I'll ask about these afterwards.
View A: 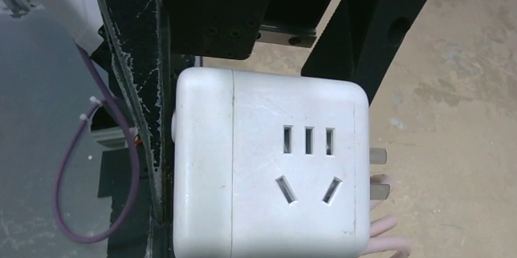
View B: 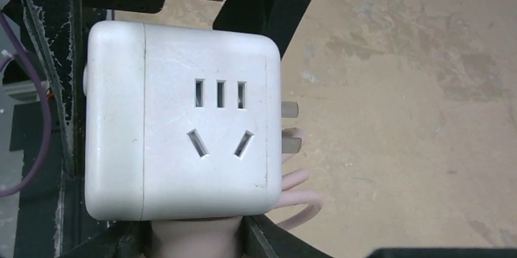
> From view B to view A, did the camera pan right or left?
left
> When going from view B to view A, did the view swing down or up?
up
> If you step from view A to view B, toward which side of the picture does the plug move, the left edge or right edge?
left edge
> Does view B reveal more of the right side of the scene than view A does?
yes
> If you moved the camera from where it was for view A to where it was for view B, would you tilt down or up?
down
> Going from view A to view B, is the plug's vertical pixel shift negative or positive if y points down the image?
negative
